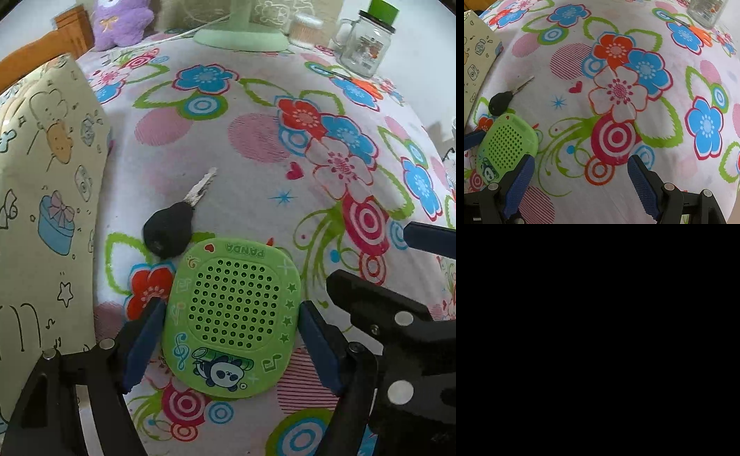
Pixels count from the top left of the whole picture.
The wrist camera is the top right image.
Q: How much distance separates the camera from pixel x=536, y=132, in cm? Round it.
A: It's roughly 15 centimetres from the lens.
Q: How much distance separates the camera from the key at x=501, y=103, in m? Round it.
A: Its depth is about 0.15 metres.
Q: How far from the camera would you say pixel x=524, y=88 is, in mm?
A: It's roughly 166 millimetres from the lens.
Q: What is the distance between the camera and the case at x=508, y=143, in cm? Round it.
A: 13 centimetres.
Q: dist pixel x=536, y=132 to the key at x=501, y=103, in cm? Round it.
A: My estimate is 7 centimetres.
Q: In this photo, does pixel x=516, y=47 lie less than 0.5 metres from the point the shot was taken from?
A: Yes.
